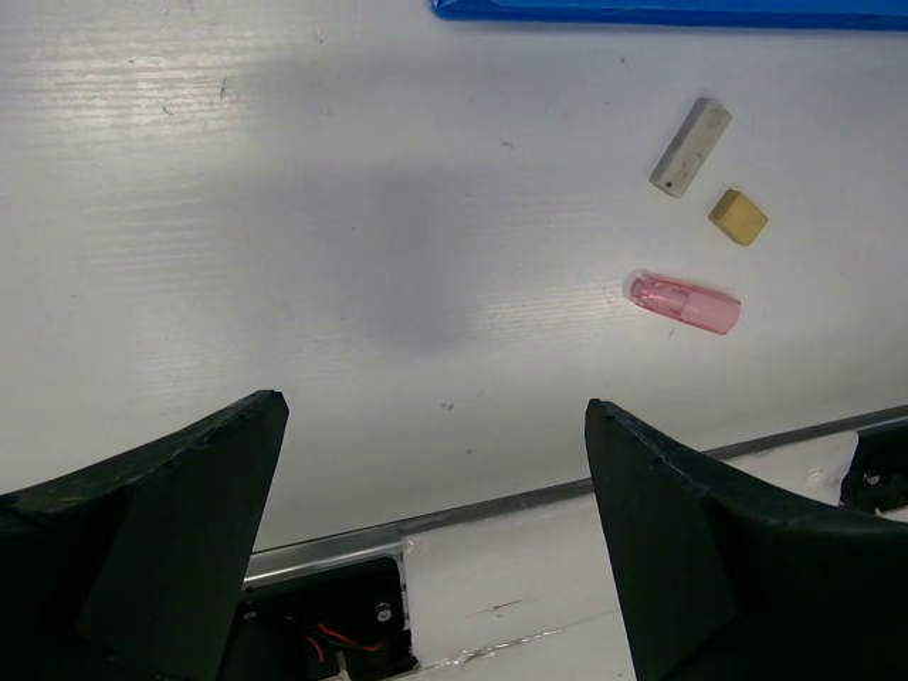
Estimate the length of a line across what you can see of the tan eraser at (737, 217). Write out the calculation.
True size ≈ 2.5 cm
Edge pixels: (725, 232), (752, 201)
Size in pixels = √((752 − 725)² + (232 − 201)²) = 41 px
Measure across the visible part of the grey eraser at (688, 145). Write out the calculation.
True size ≈ 2.4 cm
Edge pixels: (673, 136), (707, 157)
Size in pixels = √((707 − 673)² + (157 − 136)²) = 40 px
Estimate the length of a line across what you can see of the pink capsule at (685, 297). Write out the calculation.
True size ≈ 2.6 cm
Edge pixels: (678, 321), (690, 283)
Size in pixels = √((690 − 678)² + (321 − 283)²) = 40 px
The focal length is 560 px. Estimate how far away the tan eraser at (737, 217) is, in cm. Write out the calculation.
Depth = focal length × true size ÷ size in pixels = 560 × 2.5 ÷ 41 = 34.1 cm
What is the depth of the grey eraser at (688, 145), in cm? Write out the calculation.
Depth = focal length × true size ÷ size in pixels = 560 × 2.4 ÷ 40 = 33.6 cm
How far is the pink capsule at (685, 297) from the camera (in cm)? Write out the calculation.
Depth = focal length × true size ÷ size in pixels = 560 × 2.6 ÷ 40 = 36.4 cm
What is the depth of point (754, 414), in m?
0.441
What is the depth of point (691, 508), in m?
0.082
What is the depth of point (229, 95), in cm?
25.4
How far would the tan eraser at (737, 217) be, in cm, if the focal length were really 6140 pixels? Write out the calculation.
Depth = focal length × true size ÷ size in pixels = 6140 × 2.5 ÷ 41 = 374.4 cm
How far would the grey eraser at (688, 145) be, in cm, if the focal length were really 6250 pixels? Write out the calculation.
Depth = focal length × true size ÷ size in pixels = 6250 × 2.4 ÷ 40 = 375.0 cm
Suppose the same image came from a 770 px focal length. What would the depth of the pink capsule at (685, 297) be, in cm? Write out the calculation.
Depth = focal length × true size ÷ size in pixels = 770 × 2.6 ÷ 40 = 50.0 cm
